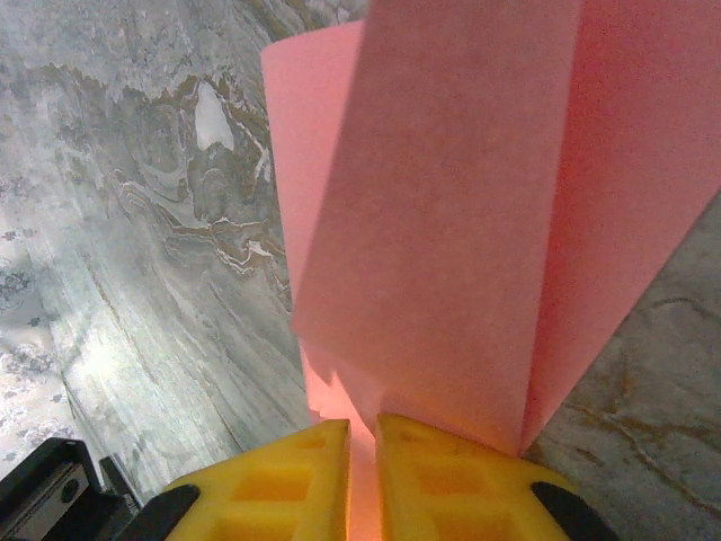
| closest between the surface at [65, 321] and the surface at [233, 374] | The surface at [233, 374] |
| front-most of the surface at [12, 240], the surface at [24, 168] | The surface at [24, 168] |
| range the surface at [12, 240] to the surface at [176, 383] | 49 centimeters |
